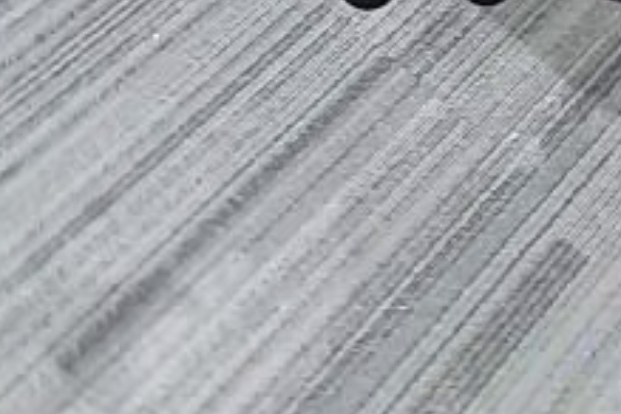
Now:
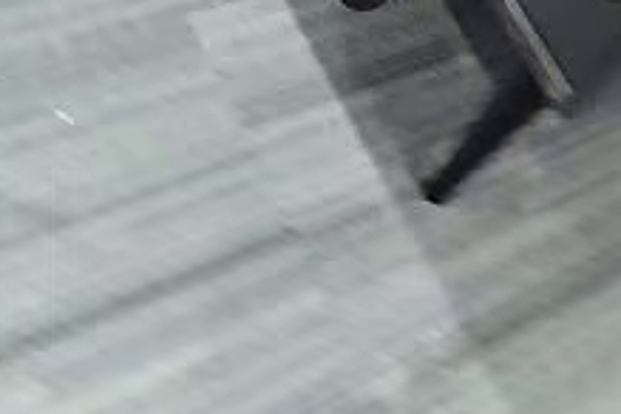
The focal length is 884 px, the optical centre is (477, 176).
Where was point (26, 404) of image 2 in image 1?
[239, 271]
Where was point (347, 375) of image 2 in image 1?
[490, 160]
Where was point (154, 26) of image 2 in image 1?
out of view
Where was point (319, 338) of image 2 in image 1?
[453, 139]
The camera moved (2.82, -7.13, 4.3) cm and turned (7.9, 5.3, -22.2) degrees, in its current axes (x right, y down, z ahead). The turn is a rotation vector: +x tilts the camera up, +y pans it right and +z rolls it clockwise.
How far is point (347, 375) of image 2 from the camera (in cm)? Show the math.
Match in image 1: (490, 160)
Lens distortion: small
Corrected for the turn = (490, 160) rotated by (-7.9, -5.3, 22.2) degrees = (391, 270)
Disparity in y = 270 - 375 = -105 px
Pixels from centre = 270 - 176 = 94 px
Depth = (focal length * move down - pixels from centre * move ahead) / disparity = (884 * (-7.13) - 94 * 4.3) / (-105) = (-6302.92 - 404.2) / (-105) = -6707.12 / (-105) = 63.9 cm
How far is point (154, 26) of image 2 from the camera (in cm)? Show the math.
Match in image 1: out of view, so can't triangulate
Depth by eye ~ 68.7 cm
